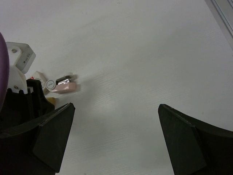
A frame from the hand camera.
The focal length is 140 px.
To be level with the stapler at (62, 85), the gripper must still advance 5.3 inches.
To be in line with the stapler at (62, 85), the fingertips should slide 4.8 inches left.
